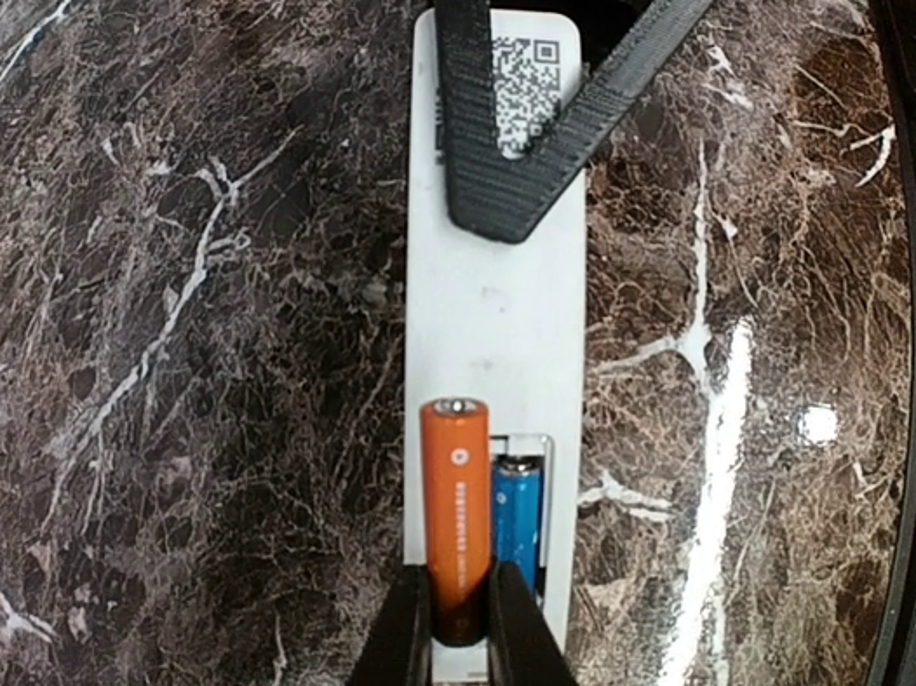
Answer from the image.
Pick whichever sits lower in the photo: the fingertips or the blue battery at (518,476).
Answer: The fingertips.
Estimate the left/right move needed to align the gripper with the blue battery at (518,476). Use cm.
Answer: Right: 1.2 cm.
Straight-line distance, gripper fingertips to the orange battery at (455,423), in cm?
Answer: Approx. 3.4 cm.
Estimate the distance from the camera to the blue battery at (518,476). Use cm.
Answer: Approx. 11.4 cm.
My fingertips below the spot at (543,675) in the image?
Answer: No.
